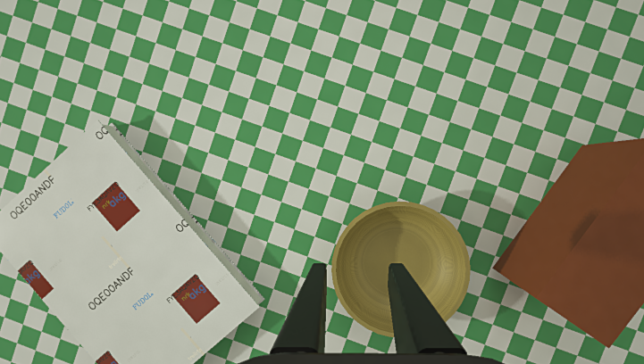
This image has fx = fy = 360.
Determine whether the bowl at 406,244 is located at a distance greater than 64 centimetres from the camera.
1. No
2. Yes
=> 1
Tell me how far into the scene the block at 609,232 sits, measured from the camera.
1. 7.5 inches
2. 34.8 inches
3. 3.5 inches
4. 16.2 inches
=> 1
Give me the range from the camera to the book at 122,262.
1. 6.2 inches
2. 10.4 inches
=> 2
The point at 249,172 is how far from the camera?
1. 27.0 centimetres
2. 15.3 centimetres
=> 1
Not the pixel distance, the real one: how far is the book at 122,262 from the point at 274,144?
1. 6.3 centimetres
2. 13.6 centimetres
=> 2
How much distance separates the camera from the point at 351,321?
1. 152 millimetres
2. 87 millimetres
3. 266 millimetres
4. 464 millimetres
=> 3
